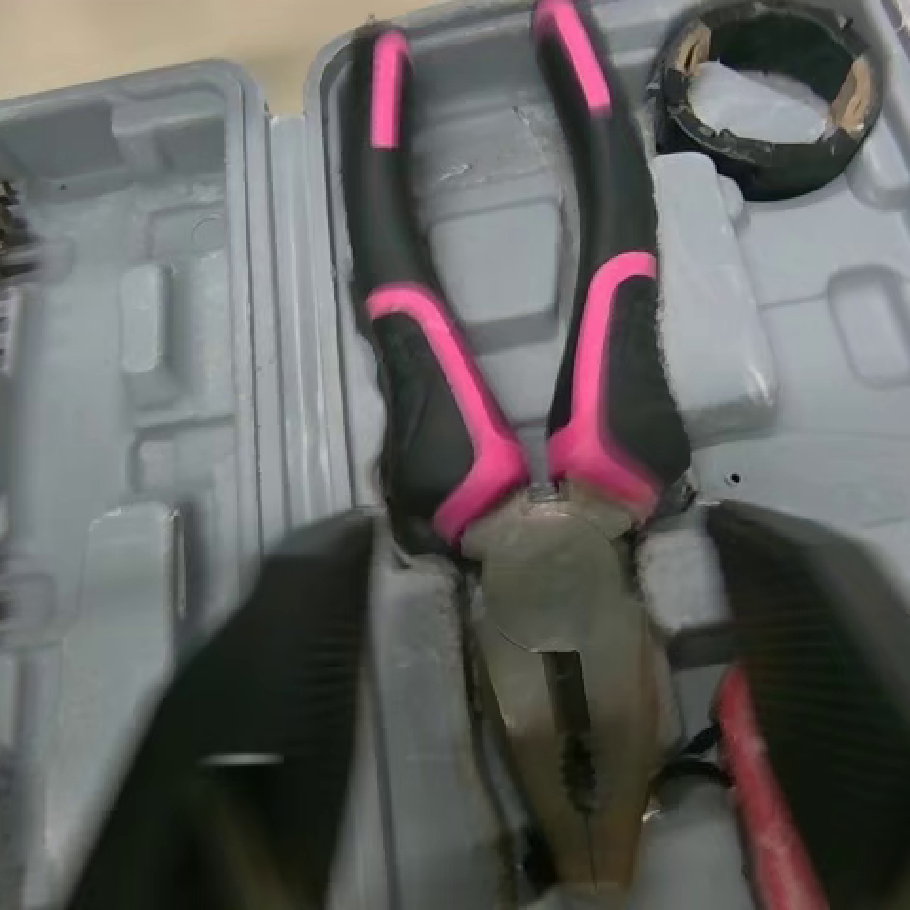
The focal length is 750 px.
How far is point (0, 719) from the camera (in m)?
0.125
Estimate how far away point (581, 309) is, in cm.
12.5
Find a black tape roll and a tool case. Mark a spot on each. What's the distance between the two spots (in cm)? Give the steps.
Black tape roll: at (804, 42), depth ≈ 15.5 cm
Tool case: at (173, 408), depth ≈ 14.4 cm
Offset across the image ≈ 14.9 cm
Depth offset = 15.5 − 14.4 = 1.1 cm
Total distance = √(offset across the image² + depth offset²) = √(14.9² + 1.1²) = 14.9 cm
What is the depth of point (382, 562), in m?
0.122
